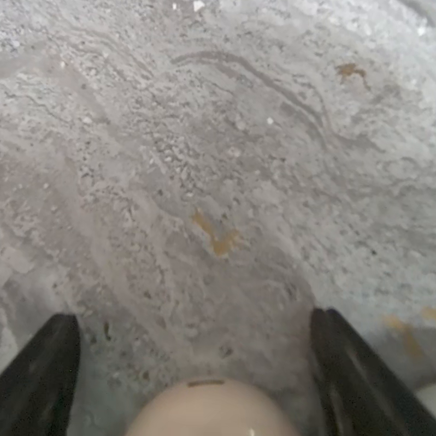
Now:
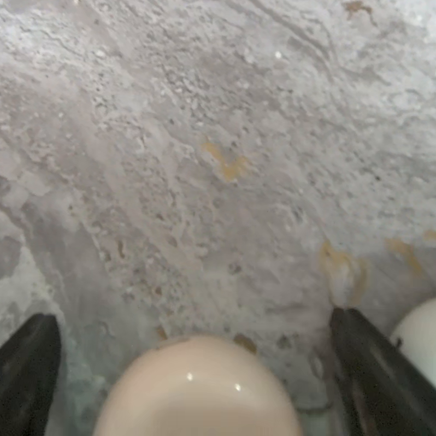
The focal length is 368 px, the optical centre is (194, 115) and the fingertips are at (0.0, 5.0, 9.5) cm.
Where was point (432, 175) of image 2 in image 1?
[430, 249]
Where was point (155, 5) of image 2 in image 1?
[144, 69]
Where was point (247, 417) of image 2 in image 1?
out of view
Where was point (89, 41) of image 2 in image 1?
[76, 107]
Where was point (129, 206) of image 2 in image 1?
[115, 283]
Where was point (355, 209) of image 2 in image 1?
[350, 286]
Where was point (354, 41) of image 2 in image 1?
[347, 106]
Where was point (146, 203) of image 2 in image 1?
[134, 280]
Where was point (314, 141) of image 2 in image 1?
[308, 213]
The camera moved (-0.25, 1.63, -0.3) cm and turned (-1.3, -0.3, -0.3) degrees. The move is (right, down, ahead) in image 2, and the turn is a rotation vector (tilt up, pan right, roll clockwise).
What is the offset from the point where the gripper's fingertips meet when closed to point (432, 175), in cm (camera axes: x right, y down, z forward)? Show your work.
Match in image 1: (430, 249)
Lens distortion: small
With the camera's turn undone = (430, 249) rotated by (1.3, 0.3, 0.3) degrees = (430, 241)
Shift in y = 241 − 175 = 66 px
Pixels from centre = 241 − 115 = 126 px
Depth = (focal length × move down − pixels from centre × move ahead) ÷ shift = (368 × 1.63 − 126 × (-0.3)) ÷ 66 = (599.84 − (-37.8)) ÷ 66 = 637.64 ÷ 66 = 9.7 cm
Right of the camera = (x − centre x) × depth ÷ focal length = (432 − 194) × 9.7 ÷ 368 = 6.3 cm
Down from the camera = (y − centre y) × depth ÷ focal length = (175 − 115) × 9.7 ÷ 368 = 1.6 cm
From the fingertips = (right, down, depth) − fingertips = (6.3, 1.6, 9.7) − (0.0, 5.0, 9.5) = (6.3, -3.4, 0.2) cm
Between the fingers? no
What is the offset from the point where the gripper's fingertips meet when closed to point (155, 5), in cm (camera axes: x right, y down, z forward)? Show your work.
Match in image 1: (144, 69)
Lens distortion: small
With the camera's turn undone = (144, 69) rotated by (1.3, 0.3, 0.3) degrees = (146, 60)
Shift in y = 60 − 5 = 55 px
Pixels from centre = 60 − 115 = -55 px
Depth = (focal length × move down − pixels from centre × move ahead) ÷ shift = (368 × 1.63 − (-55) × (-0.3)) ÷ 55 = (599.84 − 16.5) ÷ 55 = 583.34 ÷ 55 = 10.6 cm
Right of the camera ≈ -1.1 cm
Down from the camera ≈ -3.0 cm
From the fingertips = (right, down, depth) − fingertips = (-1.1, -3.0, 10.6) − (0.0, 5.0, 9.5) = (-1.1, -8.0, 1.1) cm
Between the fingers? no
